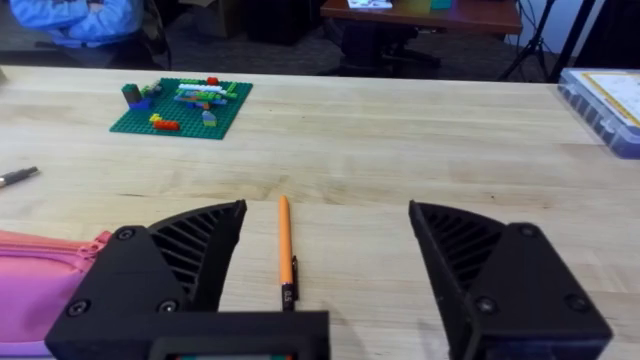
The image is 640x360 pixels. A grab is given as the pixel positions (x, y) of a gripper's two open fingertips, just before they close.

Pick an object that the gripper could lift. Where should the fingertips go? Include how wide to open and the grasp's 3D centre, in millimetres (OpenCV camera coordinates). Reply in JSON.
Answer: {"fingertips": [[171, 103], [224, 110]], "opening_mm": 86, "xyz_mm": [-188, -101, 544]}

